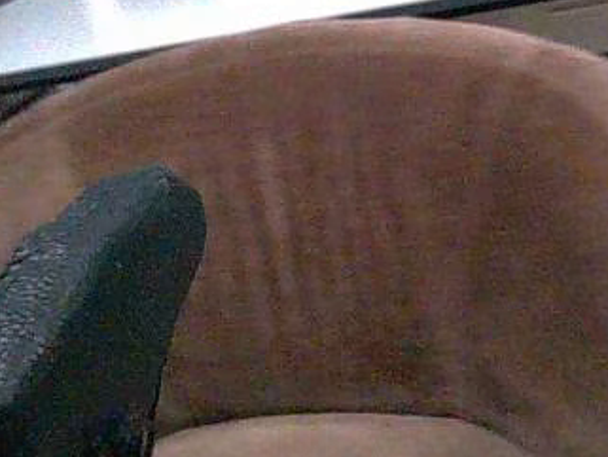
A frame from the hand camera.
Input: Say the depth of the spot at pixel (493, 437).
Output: Estimated at 0.718 metres.
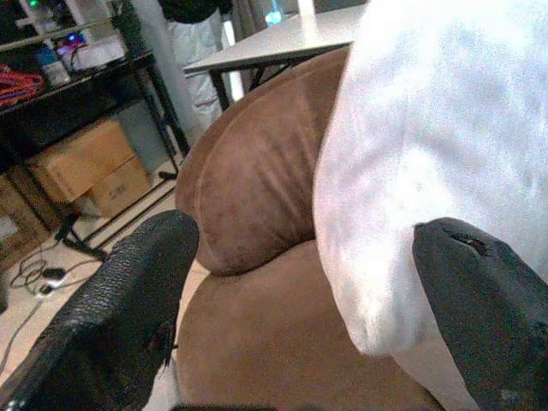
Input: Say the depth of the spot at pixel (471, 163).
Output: Estimated at 0.117 metres.
